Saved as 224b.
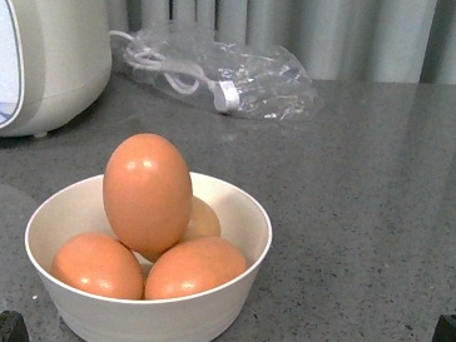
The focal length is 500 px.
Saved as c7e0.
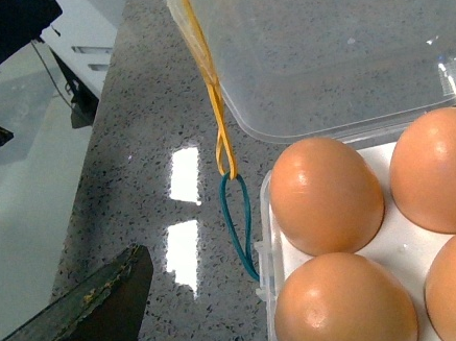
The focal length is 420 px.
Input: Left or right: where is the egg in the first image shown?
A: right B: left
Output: B
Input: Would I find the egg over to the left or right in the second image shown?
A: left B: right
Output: B
